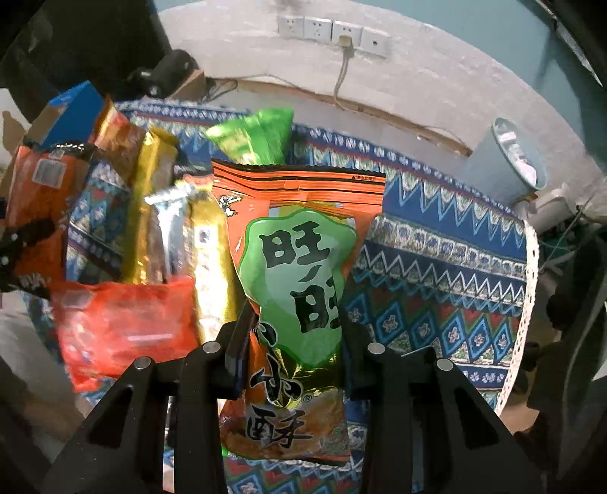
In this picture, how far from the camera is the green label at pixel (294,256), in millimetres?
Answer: I'd say 85 mm.
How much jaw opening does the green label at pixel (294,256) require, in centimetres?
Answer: About 4.0 cm, judging by the image.
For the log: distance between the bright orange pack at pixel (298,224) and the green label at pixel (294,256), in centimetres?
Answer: About 1.3 cm.
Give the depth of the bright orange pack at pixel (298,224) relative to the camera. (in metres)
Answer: Depth: 0.089 m.
